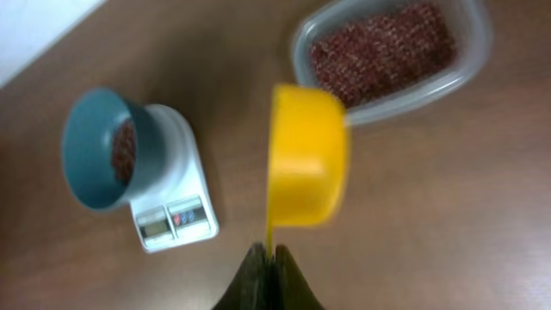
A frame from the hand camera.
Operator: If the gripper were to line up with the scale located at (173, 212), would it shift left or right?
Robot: left
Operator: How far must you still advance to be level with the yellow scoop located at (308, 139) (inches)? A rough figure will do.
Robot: 1 inch
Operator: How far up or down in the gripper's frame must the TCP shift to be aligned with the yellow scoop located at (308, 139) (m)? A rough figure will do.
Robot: up 0.03 metres
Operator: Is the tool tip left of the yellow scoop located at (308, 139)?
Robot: yes
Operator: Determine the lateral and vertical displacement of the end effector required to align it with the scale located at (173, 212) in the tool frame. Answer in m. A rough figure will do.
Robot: left 0.15 metres, down 0.19 metres
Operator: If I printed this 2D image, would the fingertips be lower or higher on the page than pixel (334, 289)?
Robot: higher
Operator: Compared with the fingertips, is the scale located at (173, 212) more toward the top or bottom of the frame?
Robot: top
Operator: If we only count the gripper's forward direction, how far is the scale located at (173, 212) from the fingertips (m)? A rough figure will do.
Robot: 0.28 metres
